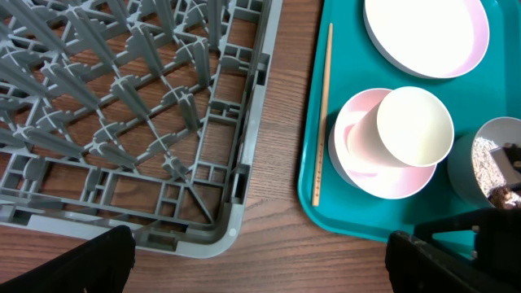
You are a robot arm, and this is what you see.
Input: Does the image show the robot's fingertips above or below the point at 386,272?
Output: above
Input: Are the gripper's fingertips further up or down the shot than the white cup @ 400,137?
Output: down
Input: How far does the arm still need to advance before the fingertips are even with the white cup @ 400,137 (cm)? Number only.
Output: 14.4
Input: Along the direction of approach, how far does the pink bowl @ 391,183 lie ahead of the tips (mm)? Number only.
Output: 166
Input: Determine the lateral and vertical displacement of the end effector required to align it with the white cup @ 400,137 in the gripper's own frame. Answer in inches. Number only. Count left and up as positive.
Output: (-4.9, -0.9)
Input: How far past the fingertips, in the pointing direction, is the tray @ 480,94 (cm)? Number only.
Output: 29.5
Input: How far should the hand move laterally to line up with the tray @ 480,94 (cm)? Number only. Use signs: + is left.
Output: -31.0
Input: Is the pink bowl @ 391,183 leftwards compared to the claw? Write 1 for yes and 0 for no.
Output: 0
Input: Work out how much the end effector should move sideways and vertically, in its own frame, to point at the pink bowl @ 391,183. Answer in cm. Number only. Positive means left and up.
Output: (-14.1, -8.7)
